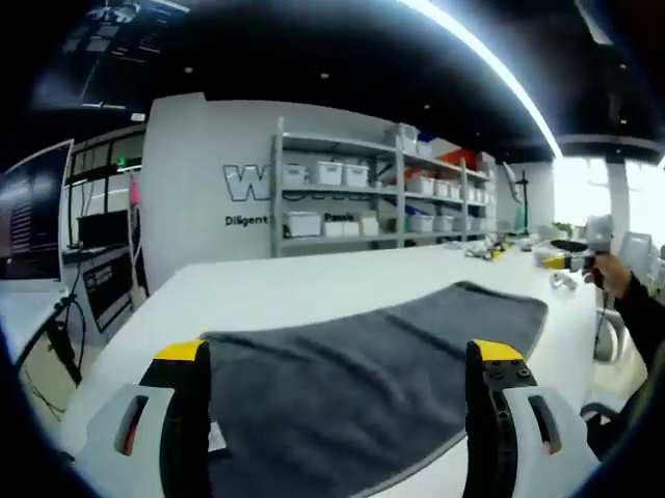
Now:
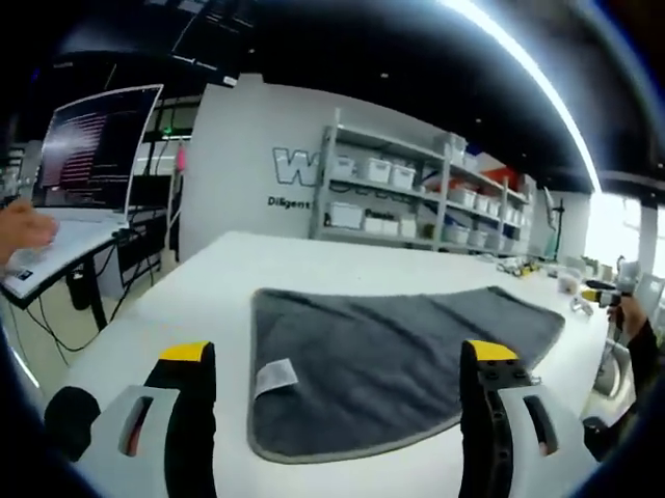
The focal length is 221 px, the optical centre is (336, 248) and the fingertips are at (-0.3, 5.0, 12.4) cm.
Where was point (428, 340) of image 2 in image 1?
[383, 375]
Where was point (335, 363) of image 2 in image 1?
[274, 419]
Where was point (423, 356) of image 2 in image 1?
[377, 396]
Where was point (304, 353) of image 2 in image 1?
[242, 409]
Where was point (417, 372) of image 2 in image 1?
[369, 419]
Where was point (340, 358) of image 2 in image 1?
[281, 411]
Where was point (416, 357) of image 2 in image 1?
[369, 399]
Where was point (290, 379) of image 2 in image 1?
[219, 444]
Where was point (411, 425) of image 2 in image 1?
[358, 483]
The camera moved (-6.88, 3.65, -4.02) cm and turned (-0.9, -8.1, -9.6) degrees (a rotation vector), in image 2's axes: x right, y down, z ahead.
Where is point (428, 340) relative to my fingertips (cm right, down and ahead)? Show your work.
Same point in image 1: (383, 375)
Lens distortion: too large to triangulate
Estimated depth ≈ 30.0 cm
Right of the camera ≈ 14.2 cm
Down from the camera ≈ 14.3 cm
From the fingertips = (right, down, depth) − fingertips = (14.2, 14.3, 30.0) − (-0.3, 5.0, 12.4) = (14.5, 9.3, 17.6) cm
Between the fingers? no
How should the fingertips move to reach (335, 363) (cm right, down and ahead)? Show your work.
Same point in image 1: (274, 419)
Lens distortion: too large to triangulate
Estimated depth ≈ 23.3 cm
Right of the camera ≈ -0.2 cm
Down from the camera ≈ 13.4 cm
From the fingertips = (right, down, depth) − fingertips = (-0.2, 13.4, 23.3) − (-0.3, 5.0, 12.4) = (0.1, 8.4, 10.9) cm
Between the fingers? no
